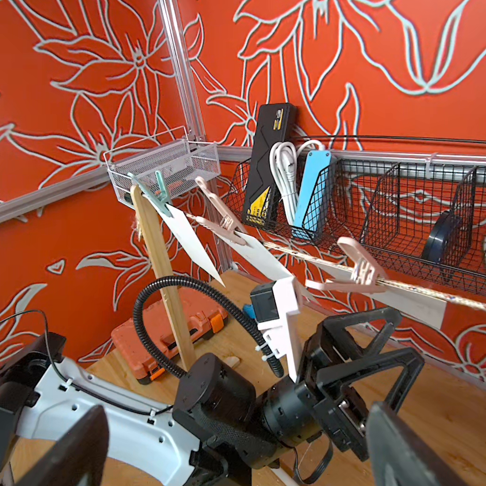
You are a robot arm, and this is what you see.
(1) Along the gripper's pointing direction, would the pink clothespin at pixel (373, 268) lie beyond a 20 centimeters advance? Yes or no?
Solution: no
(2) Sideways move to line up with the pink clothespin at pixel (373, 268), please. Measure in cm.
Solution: right: 8.6 centimeters
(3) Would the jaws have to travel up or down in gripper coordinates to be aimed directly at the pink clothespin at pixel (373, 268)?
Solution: down
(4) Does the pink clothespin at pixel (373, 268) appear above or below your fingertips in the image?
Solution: above
